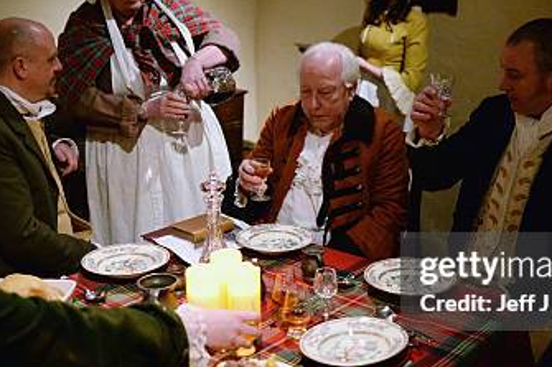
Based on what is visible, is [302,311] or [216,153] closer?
[302,311]

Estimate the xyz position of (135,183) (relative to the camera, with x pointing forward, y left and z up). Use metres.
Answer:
(3.63, 0.75, 0.00)

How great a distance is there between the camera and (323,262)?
2420 mm

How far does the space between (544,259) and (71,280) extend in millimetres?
1762

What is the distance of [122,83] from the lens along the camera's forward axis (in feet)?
11.5

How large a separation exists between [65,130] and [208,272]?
2.76 m

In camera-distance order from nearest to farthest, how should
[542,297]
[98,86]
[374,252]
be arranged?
[542,297], [374,252], [98,86]

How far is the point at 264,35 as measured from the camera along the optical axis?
6.35 m

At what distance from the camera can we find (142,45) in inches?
141

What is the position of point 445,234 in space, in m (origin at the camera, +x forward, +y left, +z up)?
(5.31, -1.37, -0.41)

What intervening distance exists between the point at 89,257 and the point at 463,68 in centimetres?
351

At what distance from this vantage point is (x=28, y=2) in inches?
182

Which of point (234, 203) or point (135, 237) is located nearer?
point (234, 203)

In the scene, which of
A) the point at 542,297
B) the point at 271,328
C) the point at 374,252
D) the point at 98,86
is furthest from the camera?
the point at 98,86

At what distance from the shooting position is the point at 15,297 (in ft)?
4.40

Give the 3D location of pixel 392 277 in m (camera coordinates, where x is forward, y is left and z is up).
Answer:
(2.22, -0.39, -0.31)

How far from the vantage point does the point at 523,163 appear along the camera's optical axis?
2.78 metres

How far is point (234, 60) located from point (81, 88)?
0.85m

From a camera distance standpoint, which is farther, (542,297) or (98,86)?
(98,86)

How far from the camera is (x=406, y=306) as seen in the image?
6.71 feet

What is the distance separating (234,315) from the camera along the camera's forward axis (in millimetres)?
1686

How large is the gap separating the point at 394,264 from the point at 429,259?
0.40ft

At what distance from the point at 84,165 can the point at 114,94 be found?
2.05 feet
